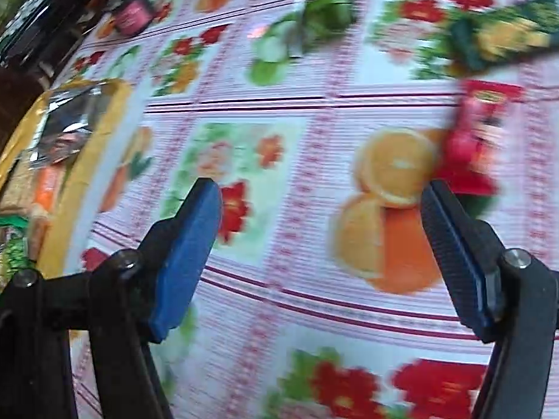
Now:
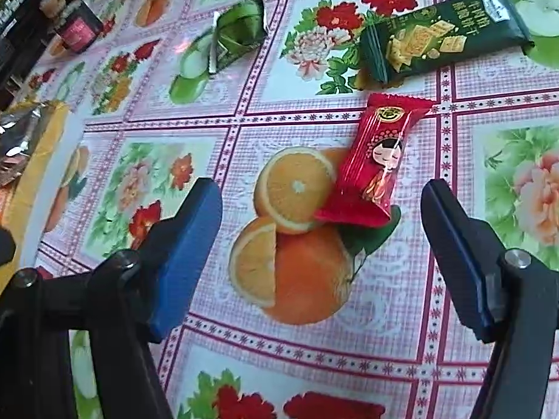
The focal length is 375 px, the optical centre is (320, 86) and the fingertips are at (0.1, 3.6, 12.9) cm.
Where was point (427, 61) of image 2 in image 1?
[515, 53]
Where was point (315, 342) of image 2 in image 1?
[424, 309]
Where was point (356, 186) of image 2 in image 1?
[462, 161]
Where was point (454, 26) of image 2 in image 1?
[535, 23]
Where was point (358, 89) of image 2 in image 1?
[451, 76]
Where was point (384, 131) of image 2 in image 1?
[486, 112]
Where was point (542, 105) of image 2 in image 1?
out of view
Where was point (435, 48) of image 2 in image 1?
[522, 42]
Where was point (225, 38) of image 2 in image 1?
[313, 24]
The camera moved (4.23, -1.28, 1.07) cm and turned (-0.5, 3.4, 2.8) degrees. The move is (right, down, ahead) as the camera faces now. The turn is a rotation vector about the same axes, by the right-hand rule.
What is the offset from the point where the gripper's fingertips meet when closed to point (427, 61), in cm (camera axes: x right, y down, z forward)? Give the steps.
Same point in image 1: (515, 53)
Lens distortion: too large to triangulate
Depth ~ 18.6 cm
Right of the camera = (x - centre x) * depth / focal length = (427 - 320) * 18.6 / 375 = 5.3 cm
Down from the camera = (y - centre y) * depth / focal length = (61 - 86) * 18.6 / 375 = -1.2 cm
From the fingertips = (right, down, depth) - fingertips = (5.3, -1.2, 18.6) - (0.1, 3.6, 12.9) = (5.2, -4.8, 5.7) cm
Would the fingertips close on that exact spot? no
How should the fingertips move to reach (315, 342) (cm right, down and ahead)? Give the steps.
Same point in image 1: (424, 309)
Lens distortion: too large to triangulate
Depth ~ 12.6 cm
Right of the camera ~ -0.2 cm
Down from the camera ~ 10.4 cm
From the fingertips = (right, down, depth) - fingertips = (-0.2, 10.4, 12.6) - (0.1, 3.6, 12.9) = (-0.3, 6.8, -0.3) cm
Would the fingertips close on that exact spot? no
